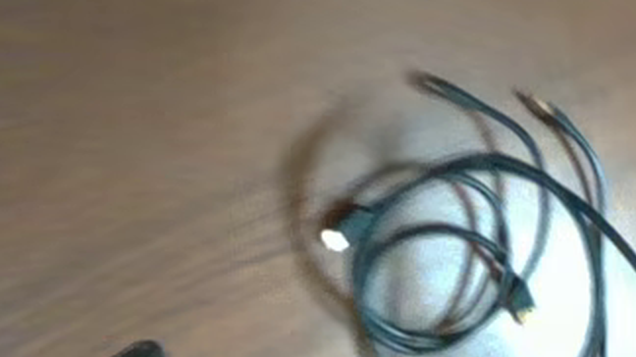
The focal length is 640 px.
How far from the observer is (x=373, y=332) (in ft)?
1.215

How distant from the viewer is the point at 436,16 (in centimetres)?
37.6

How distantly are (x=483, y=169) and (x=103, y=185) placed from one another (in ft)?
0.726

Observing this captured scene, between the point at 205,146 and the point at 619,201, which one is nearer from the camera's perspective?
the point at 205,146

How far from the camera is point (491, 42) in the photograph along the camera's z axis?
0.394 metres

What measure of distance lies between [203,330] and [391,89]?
166 mm

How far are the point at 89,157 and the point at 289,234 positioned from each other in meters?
0.105

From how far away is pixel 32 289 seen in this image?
1.006 ft

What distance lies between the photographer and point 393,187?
0.374 m

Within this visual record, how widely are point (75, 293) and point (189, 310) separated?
53 millimetres

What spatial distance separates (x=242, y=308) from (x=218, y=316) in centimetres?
1.3

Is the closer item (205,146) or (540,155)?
(205,146)

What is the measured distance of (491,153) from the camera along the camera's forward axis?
1.302ft

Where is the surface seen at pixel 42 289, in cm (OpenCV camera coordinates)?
(-12.1, 4.9, 30.8)

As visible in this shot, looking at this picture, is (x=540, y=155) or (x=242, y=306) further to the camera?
(x=540, y=155)

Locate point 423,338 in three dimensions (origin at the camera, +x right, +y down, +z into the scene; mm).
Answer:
(65, 98, 389)

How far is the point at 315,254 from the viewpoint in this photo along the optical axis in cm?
35.8

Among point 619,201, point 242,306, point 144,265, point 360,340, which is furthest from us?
point 619,201

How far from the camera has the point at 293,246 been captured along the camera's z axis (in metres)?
0.353

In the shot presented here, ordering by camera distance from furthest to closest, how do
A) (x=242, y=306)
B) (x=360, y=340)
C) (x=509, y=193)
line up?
(x=509, y=193) → (x=360, y=340) → (x=242, y=306)

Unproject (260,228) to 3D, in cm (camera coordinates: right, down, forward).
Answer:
(-2.9, 2.6, 34.4)

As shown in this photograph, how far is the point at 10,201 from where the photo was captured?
300 mm

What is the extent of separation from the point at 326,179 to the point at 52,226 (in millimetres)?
135
